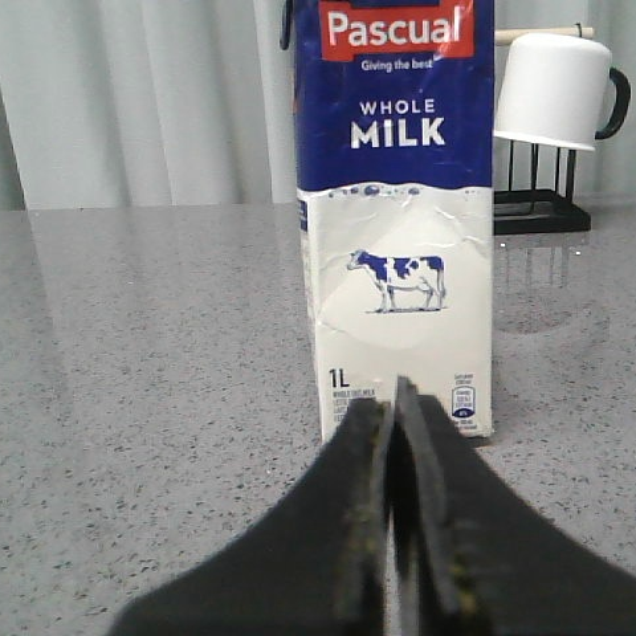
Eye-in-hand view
Input: from the fingertips, is the milk at (395, 80) under 10 centimeters away
Output: No
